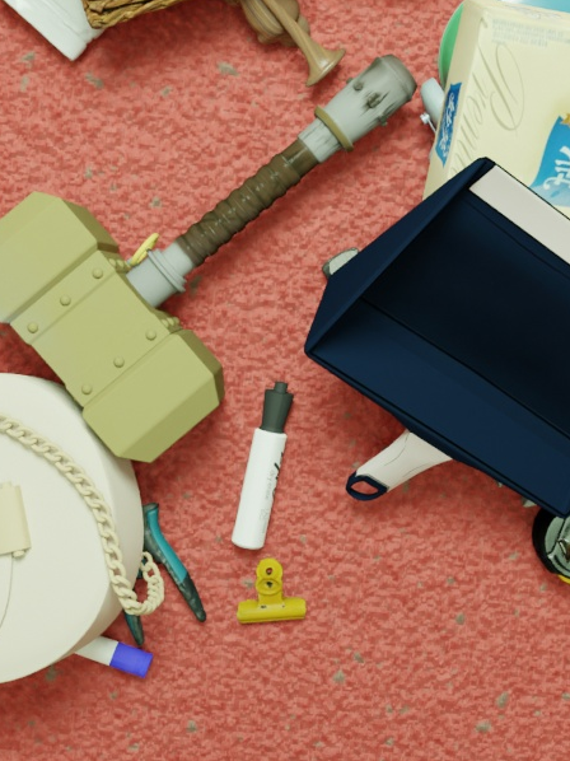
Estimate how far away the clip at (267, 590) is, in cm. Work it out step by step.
Endpoints: (237, 608), (306, 608)
True span ≈ 5.3 cm
Span in the image = 306 - 237 = 69 px
Focal length ≈ 1170 px
Depth = focal length · true span / span in the image = 1170 · 5.3 / 69 = 89.9 cm
